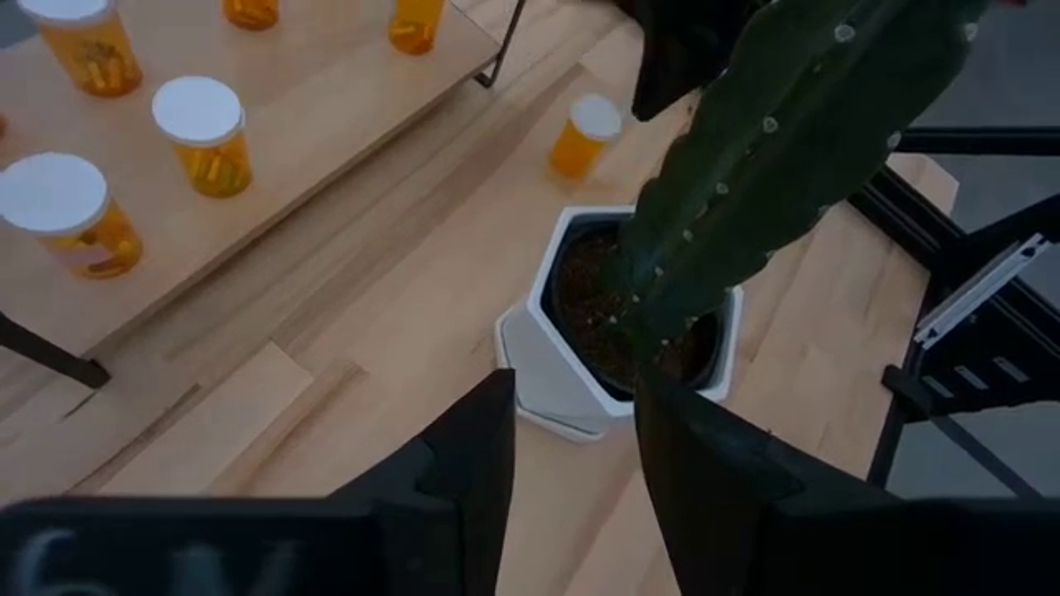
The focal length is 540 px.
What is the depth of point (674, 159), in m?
0.242
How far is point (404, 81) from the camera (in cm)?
43.8
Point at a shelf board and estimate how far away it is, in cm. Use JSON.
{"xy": [333, 91], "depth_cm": 41.4}
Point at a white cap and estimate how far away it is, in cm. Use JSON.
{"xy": [196, 108], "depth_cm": 30.2}
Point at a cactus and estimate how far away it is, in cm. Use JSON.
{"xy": [845, 65], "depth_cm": 15.5}
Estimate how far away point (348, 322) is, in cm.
39.7
